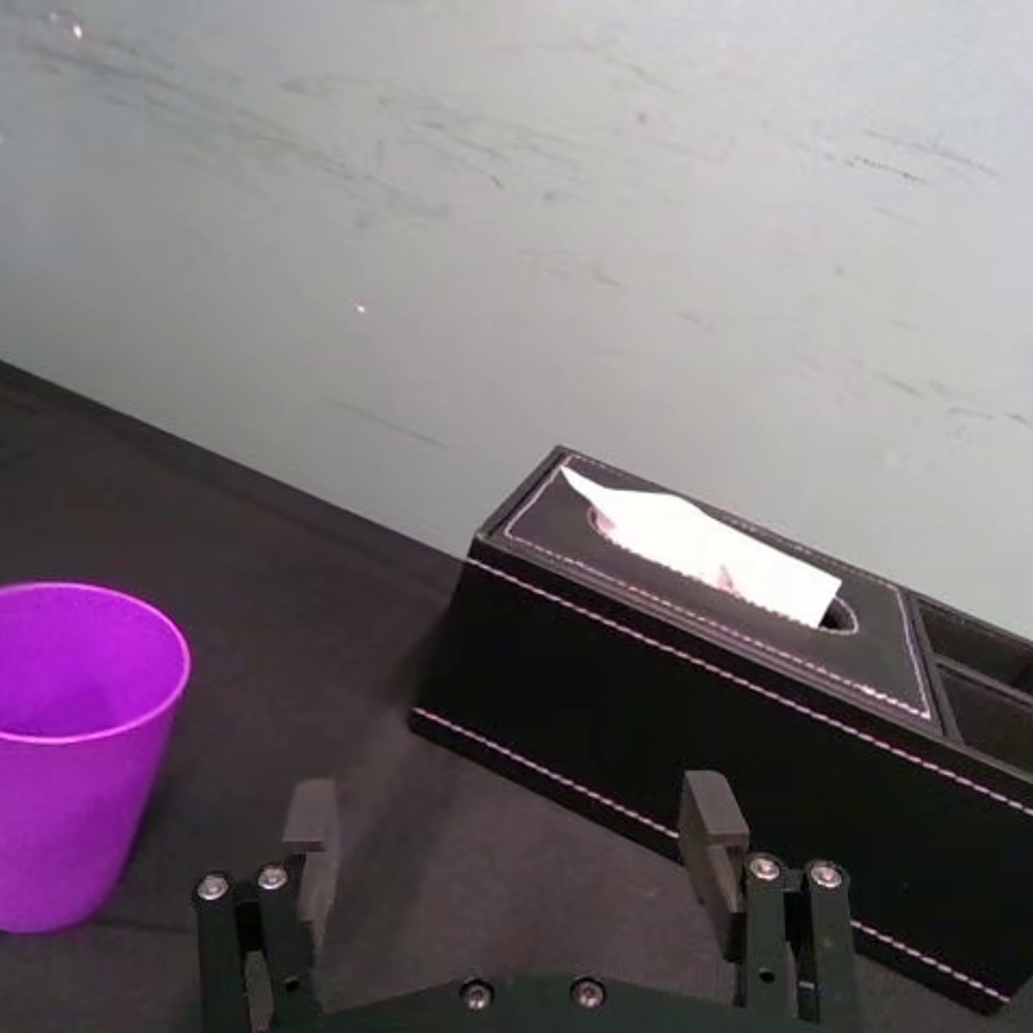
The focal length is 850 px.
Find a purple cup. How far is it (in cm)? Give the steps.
Position in the image: (52, 683)
Opposite edges: (35, 583), (98, 906)
Size in pixels = sqrt((98 - 35)^2 + (906 - 583)^2) = 329 px
Real size: about 9.4 cm
Depth = focal length * real size / size in pixels = 850 * 9.4 / 329 = 24.3 cm
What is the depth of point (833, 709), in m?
0.29
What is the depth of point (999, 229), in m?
0.56
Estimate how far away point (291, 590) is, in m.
0.41
